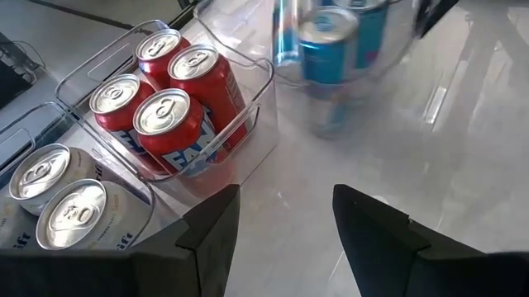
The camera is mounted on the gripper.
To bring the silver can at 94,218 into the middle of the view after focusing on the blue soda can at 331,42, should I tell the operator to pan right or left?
left
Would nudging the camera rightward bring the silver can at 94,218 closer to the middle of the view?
no
